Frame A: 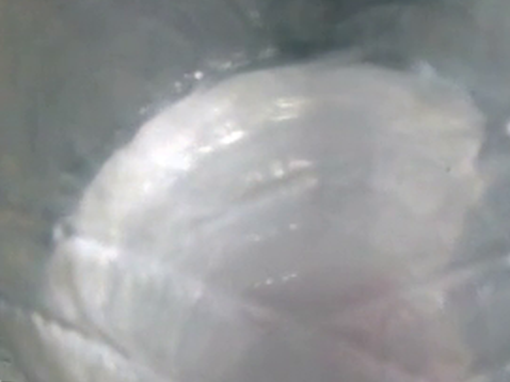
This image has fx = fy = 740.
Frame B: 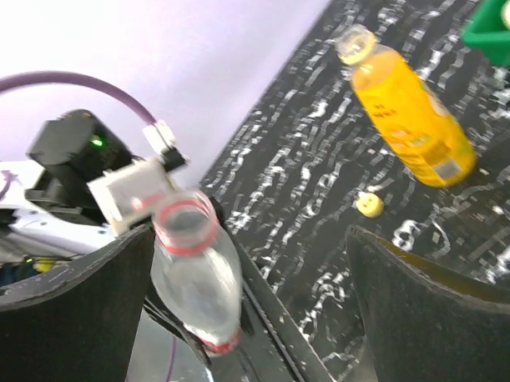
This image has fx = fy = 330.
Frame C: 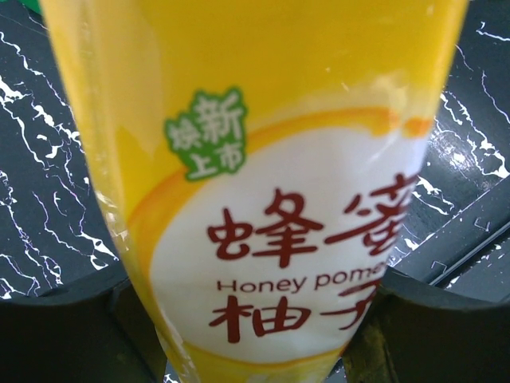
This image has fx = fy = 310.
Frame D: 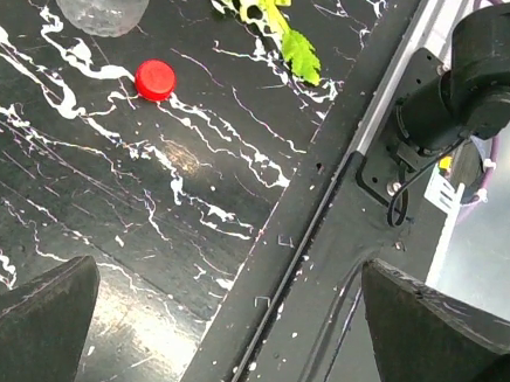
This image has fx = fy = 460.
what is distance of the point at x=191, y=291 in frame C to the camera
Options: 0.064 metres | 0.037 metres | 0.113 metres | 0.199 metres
0.064 metres
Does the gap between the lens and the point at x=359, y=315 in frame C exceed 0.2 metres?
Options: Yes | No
No
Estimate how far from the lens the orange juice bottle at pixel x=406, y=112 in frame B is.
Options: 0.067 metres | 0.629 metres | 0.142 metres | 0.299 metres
0.299 metres
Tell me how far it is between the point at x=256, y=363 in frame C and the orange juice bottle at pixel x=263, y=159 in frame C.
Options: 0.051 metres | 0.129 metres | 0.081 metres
0.051 metres
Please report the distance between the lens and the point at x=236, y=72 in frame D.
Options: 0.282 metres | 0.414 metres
0.414 metres
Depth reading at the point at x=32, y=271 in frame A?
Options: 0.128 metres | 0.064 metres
0.064 metres
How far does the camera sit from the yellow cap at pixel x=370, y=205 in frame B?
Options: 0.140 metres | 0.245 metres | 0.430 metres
0.430 metres
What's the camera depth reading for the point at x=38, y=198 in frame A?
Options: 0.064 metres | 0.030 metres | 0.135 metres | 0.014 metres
0.064 metres
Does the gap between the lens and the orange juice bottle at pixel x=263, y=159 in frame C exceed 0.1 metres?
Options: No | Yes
No
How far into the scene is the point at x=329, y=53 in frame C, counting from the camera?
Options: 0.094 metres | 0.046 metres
0.046 metres
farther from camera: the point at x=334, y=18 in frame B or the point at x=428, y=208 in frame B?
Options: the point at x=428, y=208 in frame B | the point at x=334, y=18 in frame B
the point at x=334, y=18 in frame B
